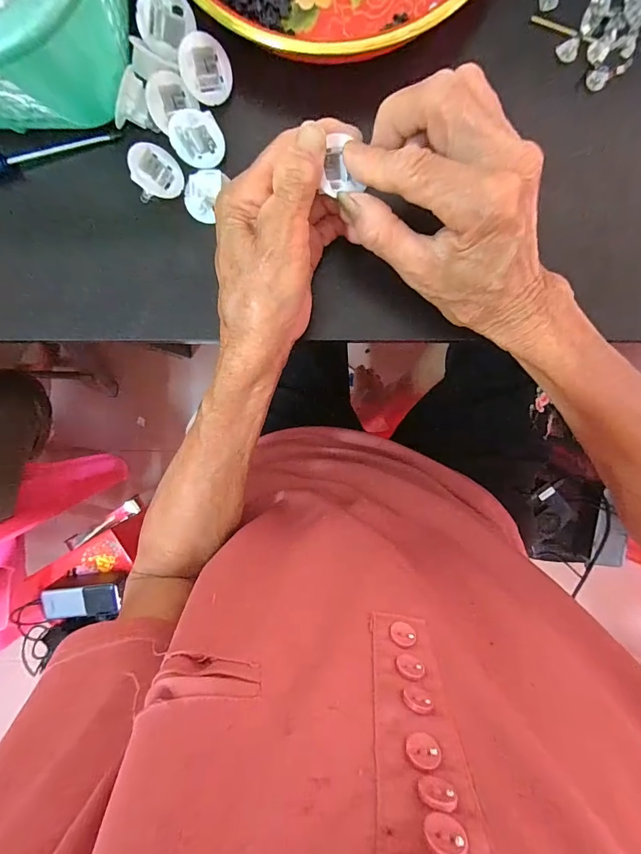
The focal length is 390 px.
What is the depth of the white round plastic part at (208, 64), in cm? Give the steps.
Opposite edges: (189, 33), (221, 105)
Physical span ≈ 4.8 cm
Span in the image = √((221 - 189)² + (105 - 33)²) = 79 px
Distance from the camera = focal length × physical span / span in the image = 390 × 4.8 / 79 = 23.7 cm
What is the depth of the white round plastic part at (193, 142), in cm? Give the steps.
Opposite edges: (197, 109), (197, 169)
Physical span ≈ 3.7 cm
Span in the image = 169 - 109 = 60 px
Distance from the camera = focal length × physical span / span in the image = 390 × 3.7 / 60 = 24.1 cm
